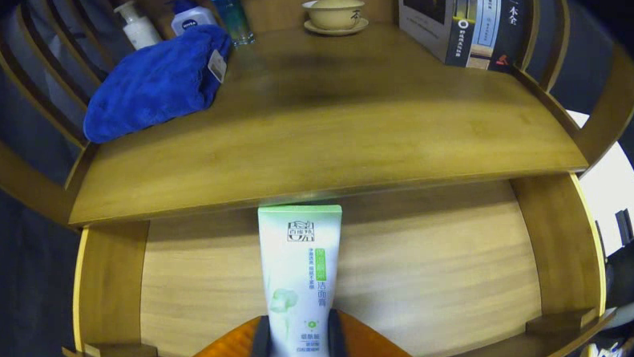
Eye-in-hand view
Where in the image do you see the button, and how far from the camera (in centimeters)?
no button visible

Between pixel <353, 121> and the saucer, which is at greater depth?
the saucer

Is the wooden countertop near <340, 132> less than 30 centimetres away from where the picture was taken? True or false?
true

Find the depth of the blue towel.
approximately 21.9 centimetres

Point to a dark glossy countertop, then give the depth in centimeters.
not in the image

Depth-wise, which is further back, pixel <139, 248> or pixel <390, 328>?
pixel <139, 248>

